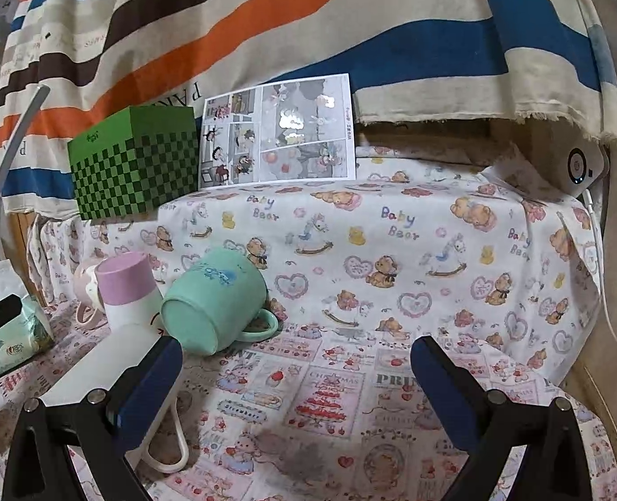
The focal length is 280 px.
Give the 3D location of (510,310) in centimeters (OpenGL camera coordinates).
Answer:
(22.1, -6.2, -23.4)

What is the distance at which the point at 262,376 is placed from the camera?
0.233 metres

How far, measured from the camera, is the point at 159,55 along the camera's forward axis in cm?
30.5

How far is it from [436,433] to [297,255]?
0.212m

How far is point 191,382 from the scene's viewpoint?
221 mm

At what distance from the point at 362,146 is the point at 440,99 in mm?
131

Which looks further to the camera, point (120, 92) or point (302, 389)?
point (120, 92)

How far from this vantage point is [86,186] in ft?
0.973

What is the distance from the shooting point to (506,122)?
0.941ft

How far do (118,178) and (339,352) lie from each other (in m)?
0.332

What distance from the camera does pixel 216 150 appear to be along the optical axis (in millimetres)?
373

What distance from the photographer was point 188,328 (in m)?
0.239

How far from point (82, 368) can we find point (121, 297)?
105 mm

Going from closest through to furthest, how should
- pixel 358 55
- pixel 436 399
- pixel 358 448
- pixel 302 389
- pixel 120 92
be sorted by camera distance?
1. pixel 436 399
2. pixel 358 448
3. pixel 302 389
4. pixel 358 55
5. pixel 120 92

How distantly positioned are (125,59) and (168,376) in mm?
462

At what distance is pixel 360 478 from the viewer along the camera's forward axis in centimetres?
13.1

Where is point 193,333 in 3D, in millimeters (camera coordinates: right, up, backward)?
(-111, -80, -239)

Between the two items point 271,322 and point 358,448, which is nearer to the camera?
point 358,448

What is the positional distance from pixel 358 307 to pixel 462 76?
27.2cm

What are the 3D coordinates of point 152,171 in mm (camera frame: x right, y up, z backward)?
(-191, 99, -289)

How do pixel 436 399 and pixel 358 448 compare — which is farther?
pixel 358 448

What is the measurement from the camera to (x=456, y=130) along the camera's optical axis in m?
0.321

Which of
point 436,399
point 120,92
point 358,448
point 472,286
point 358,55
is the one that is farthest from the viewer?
point 120,92
